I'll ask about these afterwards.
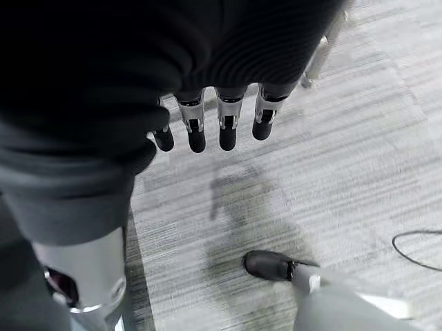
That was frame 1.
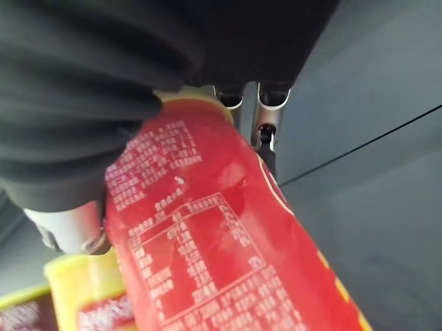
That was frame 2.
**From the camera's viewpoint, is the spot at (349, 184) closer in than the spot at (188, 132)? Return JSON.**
{"value": false}

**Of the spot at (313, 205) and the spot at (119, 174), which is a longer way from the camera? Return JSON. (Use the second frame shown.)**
{"value": "spot at (313, 205)"}

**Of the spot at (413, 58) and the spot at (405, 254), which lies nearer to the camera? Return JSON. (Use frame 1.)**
{"value": "spot at (405, 254)"}

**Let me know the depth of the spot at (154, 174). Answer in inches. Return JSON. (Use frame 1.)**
{"value_in": 25.9}

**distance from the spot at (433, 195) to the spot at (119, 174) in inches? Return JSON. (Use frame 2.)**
{"value_in": 13.1}

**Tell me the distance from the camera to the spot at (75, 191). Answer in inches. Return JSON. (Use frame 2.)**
{"value_in": 2.7}

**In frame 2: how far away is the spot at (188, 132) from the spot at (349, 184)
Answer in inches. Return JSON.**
{"value_in": 10.8}

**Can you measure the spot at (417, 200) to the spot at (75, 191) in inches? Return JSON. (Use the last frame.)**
{"value_in": 13.4}

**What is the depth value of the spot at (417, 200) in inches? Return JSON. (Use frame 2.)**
{"value_in": 9.8}

